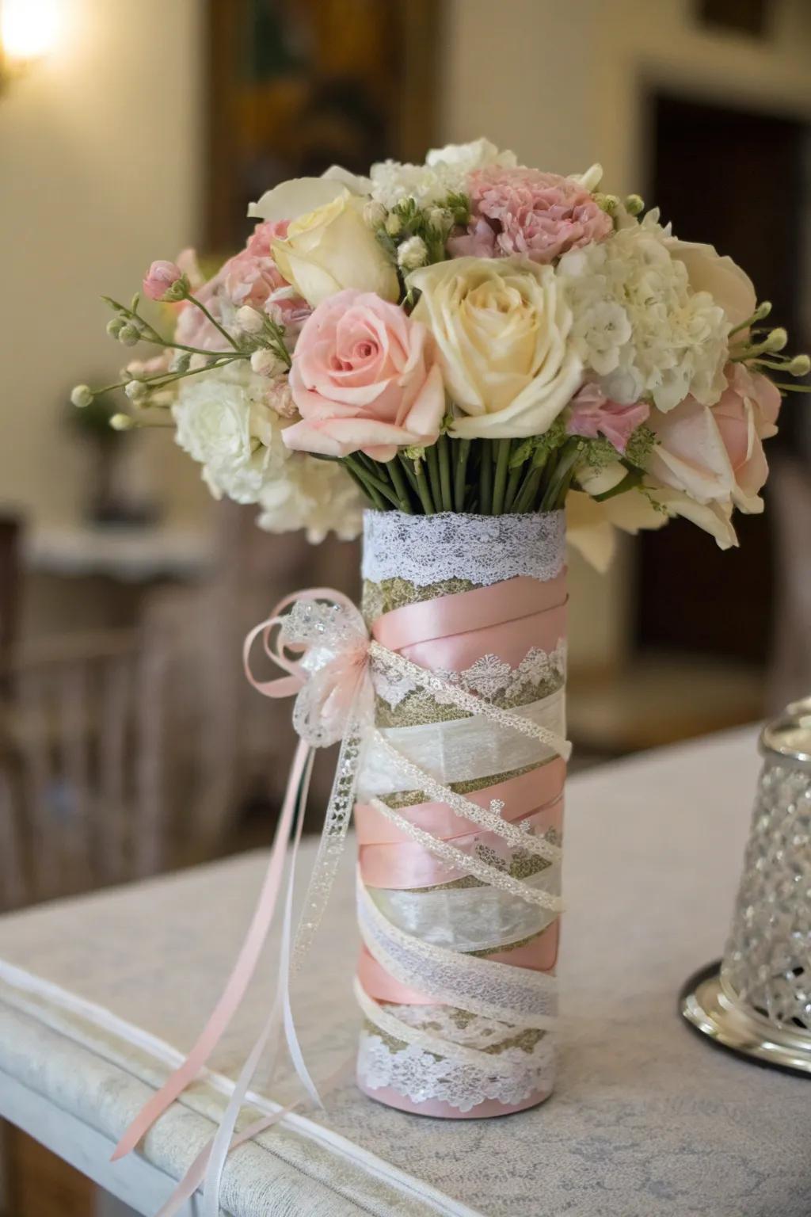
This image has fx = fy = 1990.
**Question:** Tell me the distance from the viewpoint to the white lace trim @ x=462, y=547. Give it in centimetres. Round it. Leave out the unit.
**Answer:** 87

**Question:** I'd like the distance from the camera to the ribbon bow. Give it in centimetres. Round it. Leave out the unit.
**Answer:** 90

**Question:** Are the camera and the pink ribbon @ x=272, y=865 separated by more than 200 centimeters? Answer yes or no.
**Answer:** No

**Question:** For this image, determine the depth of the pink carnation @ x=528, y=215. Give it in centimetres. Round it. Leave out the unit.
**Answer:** 82

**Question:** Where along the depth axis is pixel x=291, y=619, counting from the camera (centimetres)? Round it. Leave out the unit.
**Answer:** 91

